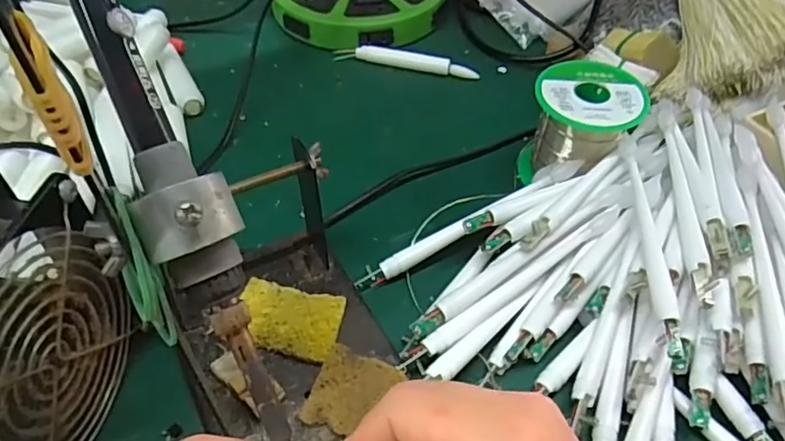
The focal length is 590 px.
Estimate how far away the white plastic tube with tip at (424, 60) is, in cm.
48.8
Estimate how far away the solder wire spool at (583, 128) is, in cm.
39.3
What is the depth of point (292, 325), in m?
0.317
